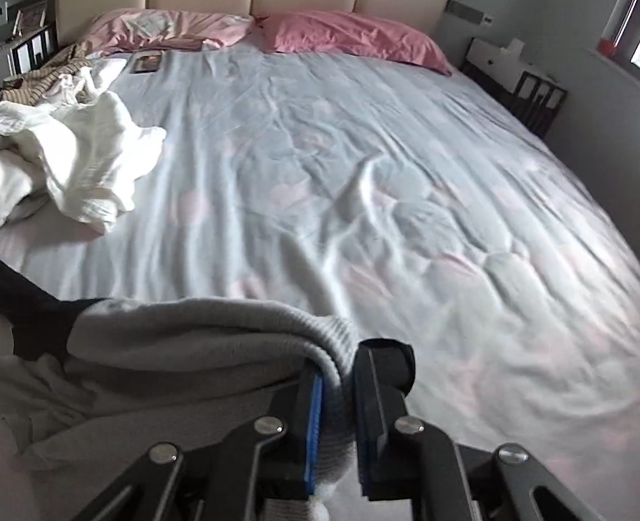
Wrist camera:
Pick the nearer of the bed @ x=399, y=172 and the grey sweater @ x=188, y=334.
The grey sweater.
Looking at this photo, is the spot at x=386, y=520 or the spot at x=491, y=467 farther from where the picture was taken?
The spot at x=386, y=520.
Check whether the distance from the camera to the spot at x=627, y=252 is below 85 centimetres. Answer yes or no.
Yes.
